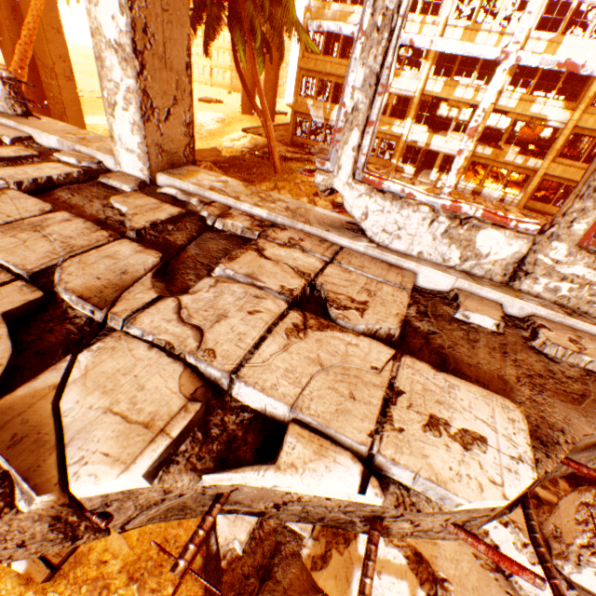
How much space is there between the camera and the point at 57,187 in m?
2.43

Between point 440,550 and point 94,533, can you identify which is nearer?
point 94,533

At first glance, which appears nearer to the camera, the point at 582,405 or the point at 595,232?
the point at 582,405

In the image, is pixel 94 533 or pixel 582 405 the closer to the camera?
pixel 94 533

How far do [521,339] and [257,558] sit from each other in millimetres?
3252

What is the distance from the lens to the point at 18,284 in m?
1.35

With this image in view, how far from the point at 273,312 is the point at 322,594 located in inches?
126

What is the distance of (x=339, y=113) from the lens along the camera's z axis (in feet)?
6.44

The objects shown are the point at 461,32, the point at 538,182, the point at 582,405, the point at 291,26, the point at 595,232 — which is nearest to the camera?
the point at 582,405

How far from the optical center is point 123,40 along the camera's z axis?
2037 mm

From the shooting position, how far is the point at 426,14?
23703 millimetres

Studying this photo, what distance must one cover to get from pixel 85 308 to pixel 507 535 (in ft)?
14.5

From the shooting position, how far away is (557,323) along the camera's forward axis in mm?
1818

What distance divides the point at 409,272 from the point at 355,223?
24.2 inches

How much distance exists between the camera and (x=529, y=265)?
6.16ft

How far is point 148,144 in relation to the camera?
2.43 meters

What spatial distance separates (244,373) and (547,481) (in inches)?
210

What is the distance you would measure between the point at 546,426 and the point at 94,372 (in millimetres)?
1832

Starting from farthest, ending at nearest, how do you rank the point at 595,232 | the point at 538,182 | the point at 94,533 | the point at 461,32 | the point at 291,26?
1. the point at 538,182
2. the point at 461,32
3. the point at 291,26
4. the point at 595,232
5. the point at 94,533

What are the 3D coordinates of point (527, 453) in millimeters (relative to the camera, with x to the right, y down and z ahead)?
(834, 566, 1082)

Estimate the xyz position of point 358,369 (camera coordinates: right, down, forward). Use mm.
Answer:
(257, 300, 1254)

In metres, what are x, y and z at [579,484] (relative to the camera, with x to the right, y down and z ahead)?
(4.05, 2.68, 4.28)

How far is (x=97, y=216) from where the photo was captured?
6.86 ft
